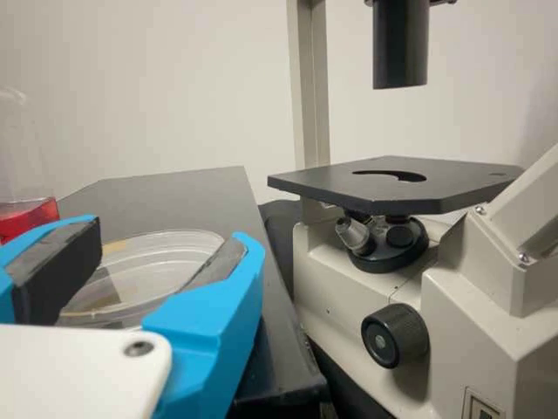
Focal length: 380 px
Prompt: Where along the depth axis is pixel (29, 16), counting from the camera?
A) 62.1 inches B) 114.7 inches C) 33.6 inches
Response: C

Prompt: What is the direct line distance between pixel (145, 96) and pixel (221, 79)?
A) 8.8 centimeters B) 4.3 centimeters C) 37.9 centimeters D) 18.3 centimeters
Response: D

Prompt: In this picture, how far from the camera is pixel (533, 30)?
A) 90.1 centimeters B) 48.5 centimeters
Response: B

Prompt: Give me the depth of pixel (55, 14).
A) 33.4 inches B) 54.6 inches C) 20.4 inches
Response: A

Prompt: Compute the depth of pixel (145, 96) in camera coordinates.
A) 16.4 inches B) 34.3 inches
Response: B

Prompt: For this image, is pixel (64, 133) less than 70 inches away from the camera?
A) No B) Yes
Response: B

